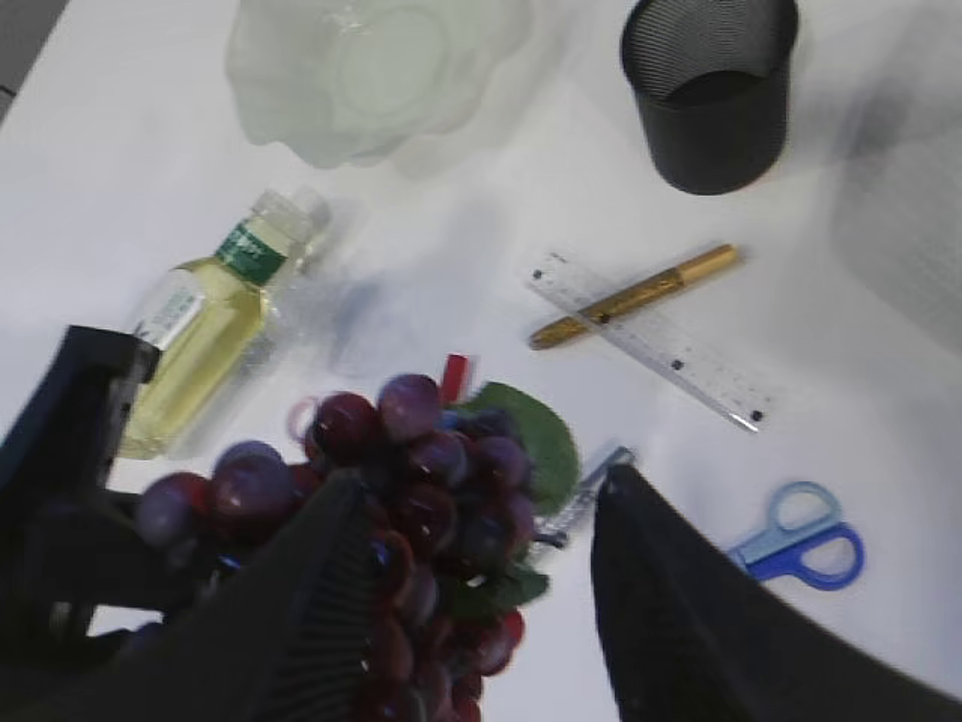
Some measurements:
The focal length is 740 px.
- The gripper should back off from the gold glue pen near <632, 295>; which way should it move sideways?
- Left
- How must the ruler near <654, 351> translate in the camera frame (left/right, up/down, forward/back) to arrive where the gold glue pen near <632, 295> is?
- Left: 0.5 inches, up: 1.3 inches, forward: 0.2 inches
